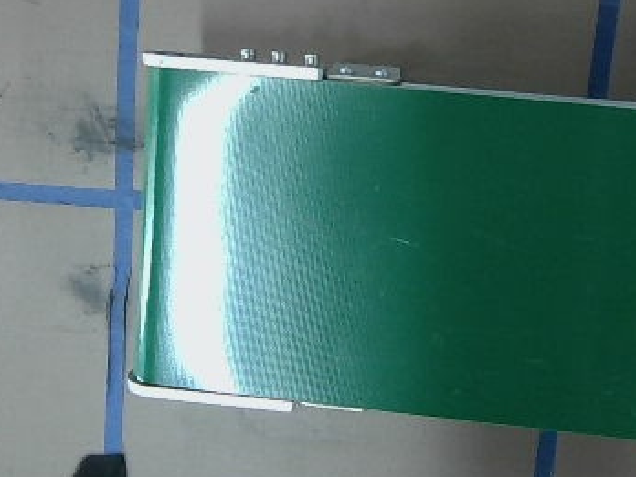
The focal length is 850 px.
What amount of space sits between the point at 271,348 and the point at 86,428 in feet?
0.529

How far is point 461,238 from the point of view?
378mm

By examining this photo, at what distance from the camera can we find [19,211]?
0.467 meters

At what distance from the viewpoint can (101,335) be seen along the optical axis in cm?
48.1

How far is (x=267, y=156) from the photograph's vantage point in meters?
0.376

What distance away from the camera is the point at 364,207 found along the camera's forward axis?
1.242ft

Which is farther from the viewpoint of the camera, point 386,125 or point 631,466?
point 631,466

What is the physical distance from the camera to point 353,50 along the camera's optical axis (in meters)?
0.428

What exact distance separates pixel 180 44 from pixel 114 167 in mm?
76

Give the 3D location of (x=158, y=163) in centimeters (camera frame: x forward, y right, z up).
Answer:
(38.1, -7.2, 3.4)

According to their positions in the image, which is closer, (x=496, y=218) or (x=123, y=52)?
(x=496, y=218)

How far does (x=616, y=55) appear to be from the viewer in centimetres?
41.6

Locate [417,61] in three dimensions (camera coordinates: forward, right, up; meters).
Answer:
(0.426, 0.051, 0.091)

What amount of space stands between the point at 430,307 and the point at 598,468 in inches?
6.45

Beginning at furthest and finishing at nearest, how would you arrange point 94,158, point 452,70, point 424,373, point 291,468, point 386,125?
point 291,468
point 94,158
point 452,70
point 424,373
point 386,125

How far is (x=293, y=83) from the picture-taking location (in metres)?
0.367

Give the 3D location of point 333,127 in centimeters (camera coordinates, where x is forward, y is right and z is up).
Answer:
(37.1, 0.7, 4.9)

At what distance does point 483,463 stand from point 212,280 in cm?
19.5

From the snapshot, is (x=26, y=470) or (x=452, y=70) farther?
(x=26, y=470)

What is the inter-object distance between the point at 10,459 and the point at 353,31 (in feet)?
1.042

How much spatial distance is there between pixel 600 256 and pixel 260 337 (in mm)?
157

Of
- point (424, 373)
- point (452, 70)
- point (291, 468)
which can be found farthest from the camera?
point (291, 468)

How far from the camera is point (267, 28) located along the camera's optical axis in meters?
0.429
